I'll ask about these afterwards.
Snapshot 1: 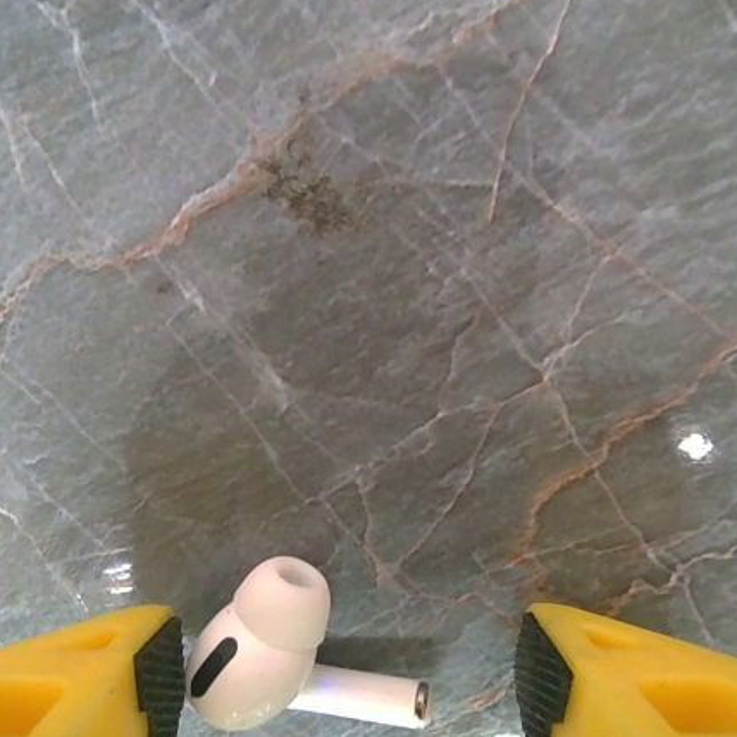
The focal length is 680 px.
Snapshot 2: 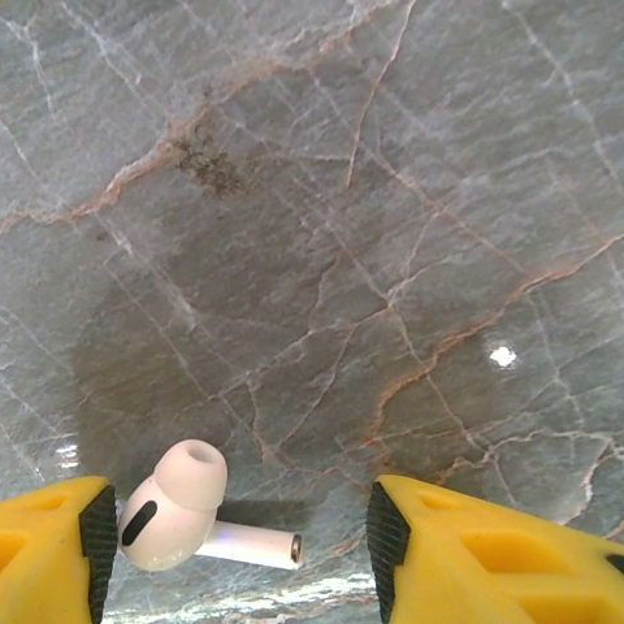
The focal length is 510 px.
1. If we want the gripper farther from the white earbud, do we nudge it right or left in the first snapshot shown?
right
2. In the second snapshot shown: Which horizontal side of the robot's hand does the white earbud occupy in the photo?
left
